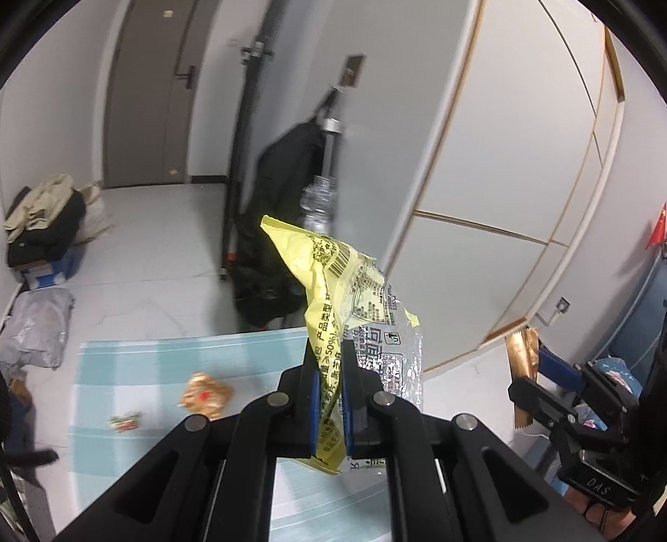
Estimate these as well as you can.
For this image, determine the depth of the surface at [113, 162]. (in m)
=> Roughly 1.38 m from the viewpoint.
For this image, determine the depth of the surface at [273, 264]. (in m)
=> Roughly 0.46 m from the viewpoint.
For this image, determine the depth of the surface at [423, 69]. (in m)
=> Roughly 0.23 m from the viewpoint.
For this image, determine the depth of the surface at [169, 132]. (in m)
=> Roughly 1.49 m from the viewpoint.
